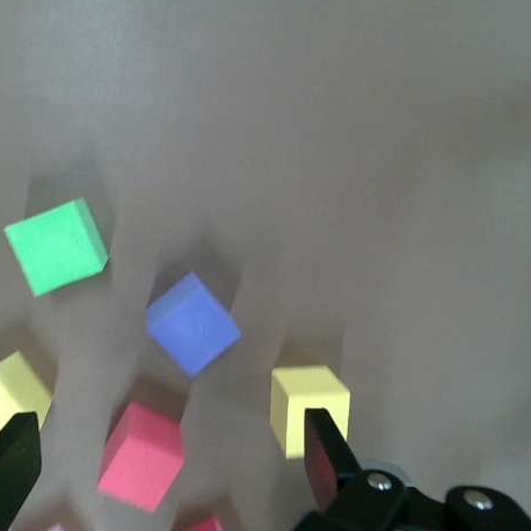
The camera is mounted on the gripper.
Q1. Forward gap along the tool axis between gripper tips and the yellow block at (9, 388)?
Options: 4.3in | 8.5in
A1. 8.5in

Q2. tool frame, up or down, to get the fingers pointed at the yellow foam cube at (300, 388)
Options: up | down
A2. down

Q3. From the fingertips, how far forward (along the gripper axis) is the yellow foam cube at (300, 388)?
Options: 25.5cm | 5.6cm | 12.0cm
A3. 25.5cm

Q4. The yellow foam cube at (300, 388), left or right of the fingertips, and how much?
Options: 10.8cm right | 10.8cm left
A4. 10.8cm right

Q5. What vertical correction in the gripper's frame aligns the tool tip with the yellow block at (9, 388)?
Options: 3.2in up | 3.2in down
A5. 3.2in down

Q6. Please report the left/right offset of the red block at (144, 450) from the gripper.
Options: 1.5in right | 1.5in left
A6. 1.5in left

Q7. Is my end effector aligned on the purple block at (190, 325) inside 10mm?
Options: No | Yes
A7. No

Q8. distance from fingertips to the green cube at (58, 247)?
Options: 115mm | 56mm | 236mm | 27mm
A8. 236mm

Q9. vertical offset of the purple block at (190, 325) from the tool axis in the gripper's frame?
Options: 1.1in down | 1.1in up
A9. 1.1in down

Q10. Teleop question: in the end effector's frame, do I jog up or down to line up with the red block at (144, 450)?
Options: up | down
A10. down

